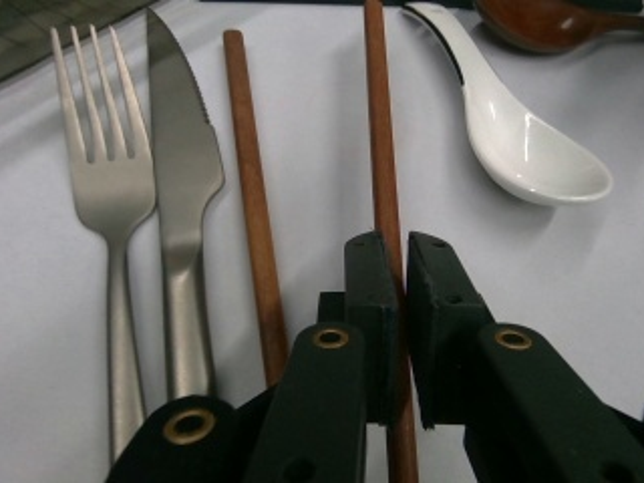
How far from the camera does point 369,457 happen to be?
0.092 metres

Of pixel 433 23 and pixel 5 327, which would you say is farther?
pixel 433 23

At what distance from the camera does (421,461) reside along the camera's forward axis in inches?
4.00

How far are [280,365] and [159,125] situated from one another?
9.2 centimetres

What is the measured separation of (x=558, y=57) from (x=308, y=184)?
0.145 metres

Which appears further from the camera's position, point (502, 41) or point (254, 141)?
point (502, 41)

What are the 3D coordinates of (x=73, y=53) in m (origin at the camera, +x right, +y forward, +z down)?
(-0.092, 0.168, -0.070)

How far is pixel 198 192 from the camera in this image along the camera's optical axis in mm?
141

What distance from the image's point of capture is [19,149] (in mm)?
146

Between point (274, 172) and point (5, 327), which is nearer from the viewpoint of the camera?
point (5, 327)

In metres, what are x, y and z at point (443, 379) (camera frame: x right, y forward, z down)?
(0.021, 0.073, 0.024)

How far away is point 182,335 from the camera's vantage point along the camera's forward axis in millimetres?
117

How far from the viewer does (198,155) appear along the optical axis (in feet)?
0.486

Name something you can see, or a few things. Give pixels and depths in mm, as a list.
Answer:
- fork (105, 172): 141 mm
- knife (182, 172): 144 mm

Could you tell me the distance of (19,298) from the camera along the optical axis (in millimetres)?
122

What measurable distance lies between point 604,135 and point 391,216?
5.14 inches

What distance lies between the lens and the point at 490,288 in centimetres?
13.6

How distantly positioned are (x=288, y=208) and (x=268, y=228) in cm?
1.2
